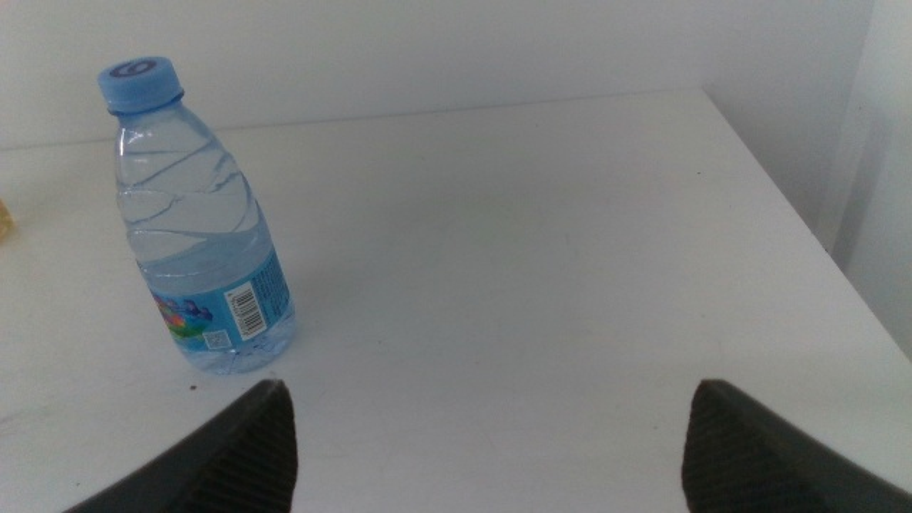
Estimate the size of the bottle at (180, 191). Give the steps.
Physical size: about 16.5 cm
Edges: (127, 61), (253, 368)
Size in the image = sqrt((253 - 127)^2 + (368 - 61)^2) = 332 px
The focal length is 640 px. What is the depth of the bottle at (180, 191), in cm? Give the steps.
Depth = focal length * physical size / size in the image = 640 * 16.5 / 332 = 31.8 cm
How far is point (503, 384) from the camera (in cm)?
33.0
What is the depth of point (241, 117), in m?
0.63
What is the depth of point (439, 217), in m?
0.47
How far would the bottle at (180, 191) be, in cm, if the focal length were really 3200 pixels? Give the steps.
Depth = focal length * physical size / size in the image = 3200 * 16.5 / 332 = 159.0 cm
